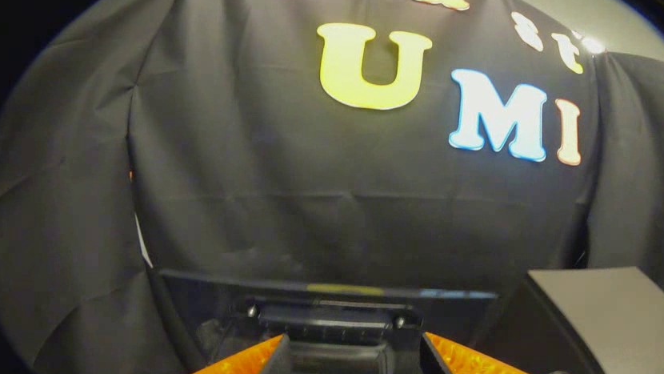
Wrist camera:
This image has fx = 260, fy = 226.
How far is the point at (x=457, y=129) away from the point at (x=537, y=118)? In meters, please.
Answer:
Estimated: 0.354 m.
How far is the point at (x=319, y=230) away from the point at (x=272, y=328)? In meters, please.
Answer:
Estimated: 0.518 m.
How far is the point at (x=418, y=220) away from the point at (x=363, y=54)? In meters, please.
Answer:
Estimated: 0.603 m.
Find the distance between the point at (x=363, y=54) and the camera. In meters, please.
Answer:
That's 0.673 m.
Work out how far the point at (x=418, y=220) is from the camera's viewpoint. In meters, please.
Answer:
The point at (x=418, y=220) sits about 0.766 m away.
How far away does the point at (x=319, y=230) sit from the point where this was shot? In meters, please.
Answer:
It's about 0.766 m away.
